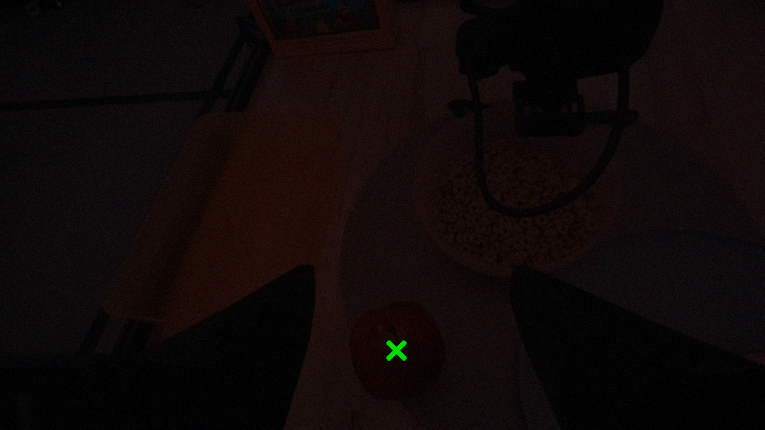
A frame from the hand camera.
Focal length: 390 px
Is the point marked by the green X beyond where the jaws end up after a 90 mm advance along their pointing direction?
yes
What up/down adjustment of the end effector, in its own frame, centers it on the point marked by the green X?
down: 122 mm
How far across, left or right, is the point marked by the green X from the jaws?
left: 3 mm
